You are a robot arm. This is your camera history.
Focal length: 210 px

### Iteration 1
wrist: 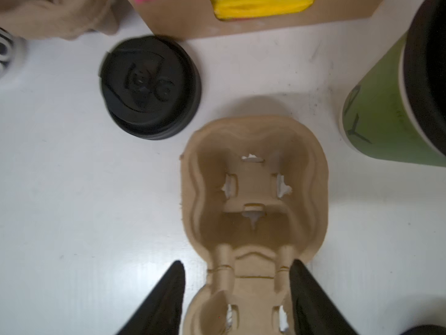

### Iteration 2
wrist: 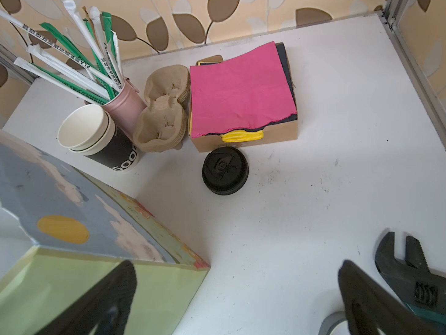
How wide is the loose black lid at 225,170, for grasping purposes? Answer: 8 centimeters
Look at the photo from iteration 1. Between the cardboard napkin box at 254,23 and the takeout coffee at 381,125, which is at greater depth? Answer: The cardboard napkin box is farther.
